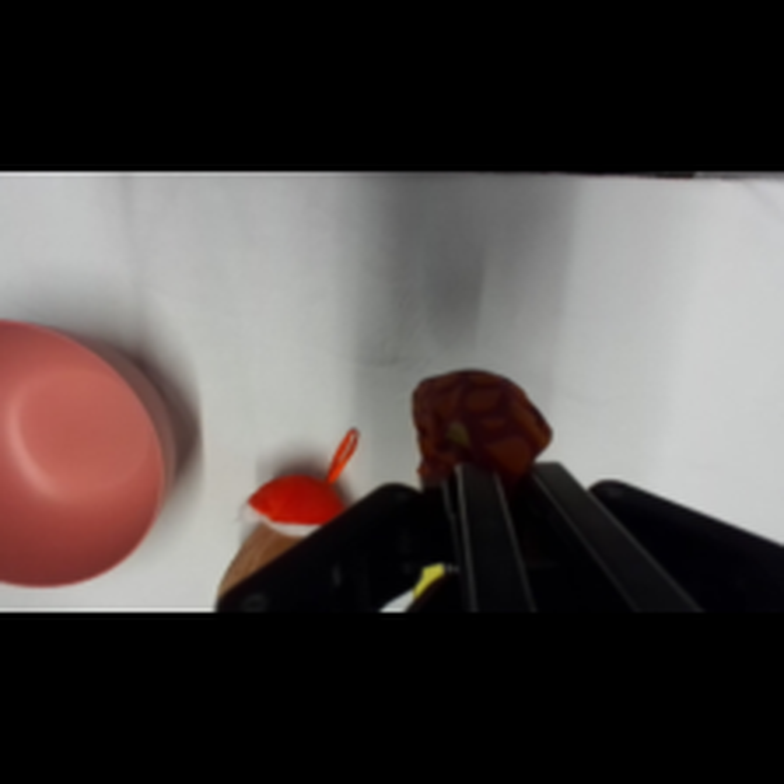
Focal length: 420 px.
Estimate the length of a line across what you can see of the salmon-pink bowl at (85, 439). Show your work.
Real span ≈ 15.9 cm
Edge pixels: (87, 344), (87, 579)
Span in pixels = 579 - 344 = 235 px
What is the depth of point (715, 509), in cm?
34.4
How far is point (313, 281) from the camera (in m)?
0.30
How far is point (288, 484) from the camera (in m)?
0.29
